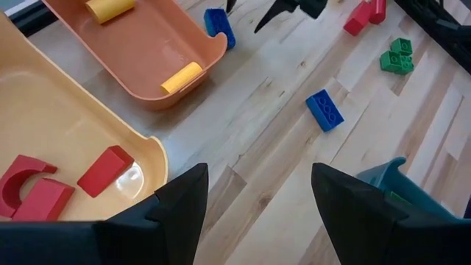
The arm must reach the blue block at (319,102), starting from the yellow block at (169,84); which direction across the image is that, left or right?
right

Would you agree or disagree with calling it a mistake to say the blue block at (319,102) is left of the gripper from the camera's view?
agree

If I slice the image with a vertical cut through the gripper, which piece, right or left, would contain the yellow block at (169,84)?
left

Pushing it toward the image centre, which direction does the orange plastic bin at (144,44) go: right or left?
right

